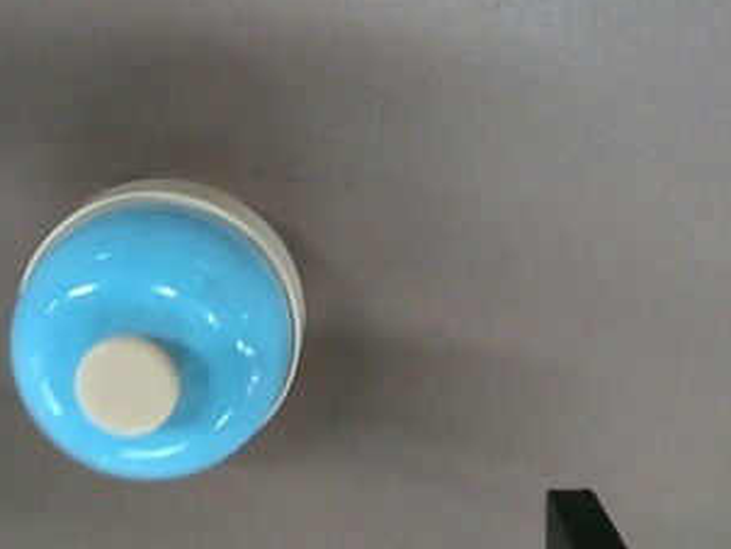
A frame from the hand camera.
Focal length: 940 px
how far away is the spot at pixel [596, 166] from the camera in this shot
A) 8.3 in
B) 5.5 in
A

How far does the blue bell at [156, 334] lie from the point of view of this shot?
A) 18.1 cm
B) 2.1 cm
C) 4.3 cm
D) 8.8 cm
A

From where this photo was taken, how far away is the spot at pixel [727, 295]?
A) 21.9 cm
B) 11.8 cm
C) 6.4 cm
A

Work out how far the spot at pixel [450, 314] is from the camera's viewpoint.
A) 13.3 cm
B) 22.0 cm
B

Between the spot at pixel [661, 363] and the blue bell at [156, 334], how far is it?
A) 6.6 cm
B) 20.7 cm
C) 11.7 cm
C

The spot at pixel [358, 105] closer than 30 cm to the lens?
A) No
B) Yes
B

